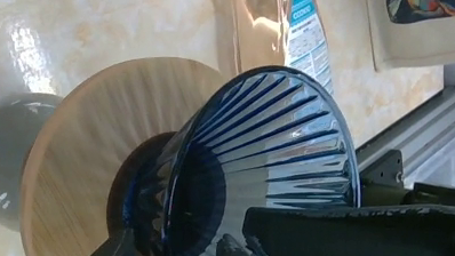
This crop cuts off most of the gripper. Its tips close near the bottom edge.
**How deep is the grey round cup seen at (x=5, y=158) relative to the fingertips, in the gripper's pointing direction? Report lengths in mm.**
114

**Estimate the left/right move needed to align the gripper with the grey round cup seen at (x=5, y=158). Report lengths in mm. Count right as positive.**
-106

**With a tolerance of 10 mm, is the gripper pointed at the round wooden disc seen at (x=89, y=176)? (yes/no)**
no

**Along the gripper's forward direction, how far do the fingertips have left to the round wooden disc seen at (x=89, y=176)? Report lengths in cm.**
2.7

